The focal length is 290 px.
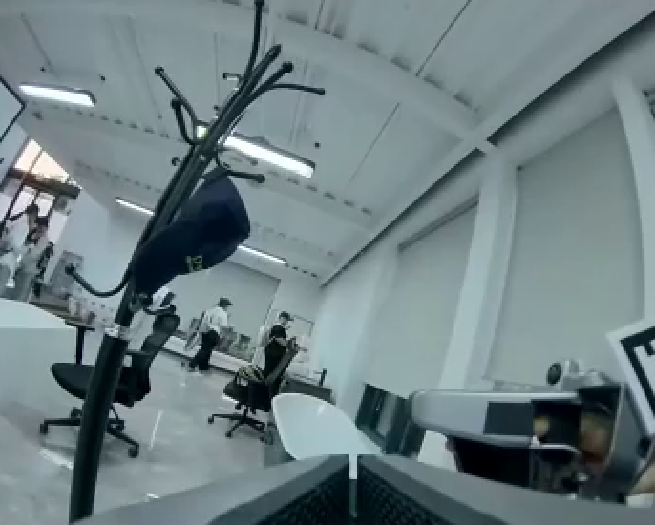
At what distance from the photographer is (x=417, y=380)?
80.33 inches

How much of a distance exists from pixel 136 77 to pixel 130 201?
286.8cm

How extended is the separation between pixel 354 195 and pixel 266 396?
8.194 ft

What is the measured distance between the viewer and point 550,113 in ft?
4.365

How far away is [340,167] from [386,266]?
1249 millimetres

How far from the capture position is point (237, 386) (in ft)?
9.330

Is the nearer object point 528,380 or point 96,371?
point 96,371

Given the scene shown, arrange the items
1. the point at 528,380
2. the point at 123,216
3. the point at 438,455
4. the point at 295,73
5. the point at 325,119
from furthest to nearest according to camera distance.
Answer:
1. the point at 123,216
2. the point at 325,119
3. the point at 295,73
4. the point at 438,455
5. the point at 528,380

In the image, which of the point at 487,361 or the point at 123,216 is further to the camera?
the point at 123,216

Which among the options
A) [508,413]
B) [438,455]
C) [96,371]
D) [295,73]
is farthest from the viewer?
[295,73]

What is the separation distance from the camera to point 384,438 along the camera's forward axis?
6.994ft

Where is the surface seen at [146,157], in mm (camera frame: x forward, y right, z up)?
(3871, -2631, 1586)

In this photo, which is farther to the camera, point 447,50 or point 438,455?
point 447,50

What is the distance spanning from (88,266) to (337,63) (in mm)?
5278

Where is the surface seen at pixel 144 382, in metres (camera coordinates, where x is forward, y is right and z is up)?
(1.711, -1.282, -0.781)

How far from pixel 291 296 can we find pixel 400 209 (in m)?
2.148

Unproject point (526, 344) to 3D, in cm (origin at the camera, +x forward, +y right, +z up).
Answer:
(114.3, 94.3, -36.7)

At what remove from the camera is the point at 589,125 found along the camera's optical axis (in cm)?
118.7

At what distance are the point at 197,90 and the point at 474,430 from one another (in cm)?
323.7

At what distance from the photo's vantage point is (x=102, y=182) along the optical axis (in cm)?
468.0

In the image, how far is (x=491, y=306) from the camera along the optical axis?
141.1 centimetres

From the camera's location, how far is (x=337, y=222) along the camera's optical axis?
4.089 metres

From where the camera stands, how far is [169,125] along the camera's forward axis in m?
3.144
